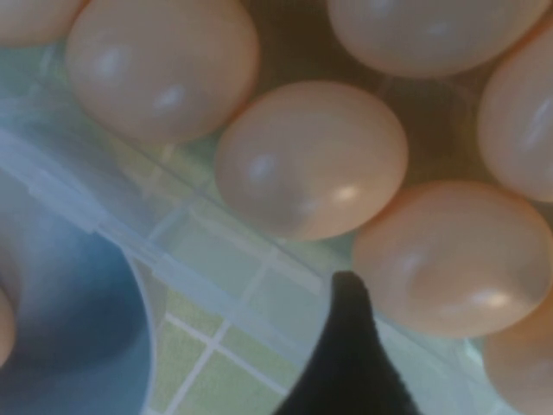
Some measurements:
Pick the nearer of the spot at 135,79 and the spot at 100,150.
Going with the spot at 135,79.

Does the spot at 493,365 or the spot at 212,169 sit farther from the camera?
I think the spot at 212,169.

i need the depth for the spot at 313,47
15.6 centimeters from the camera.

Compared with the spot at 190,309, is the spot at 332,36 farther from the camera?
no

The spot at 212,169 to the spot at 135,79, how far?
Just about 5.5 centimeters.

